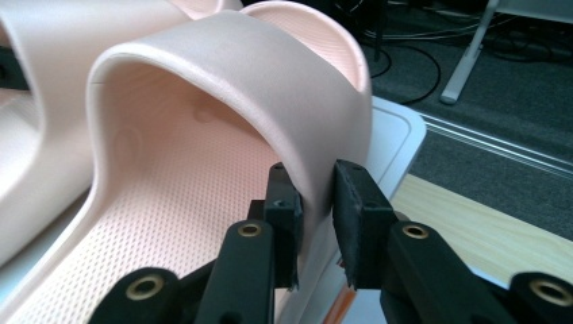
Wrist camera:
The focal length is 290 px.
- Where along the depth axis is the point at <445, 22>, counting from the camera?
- Approx. 1.74 m.
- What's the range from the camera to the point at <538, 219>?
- Approx. 1.00 m.
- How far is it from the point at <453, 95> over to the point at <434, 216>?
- Approx. 1.20 m.
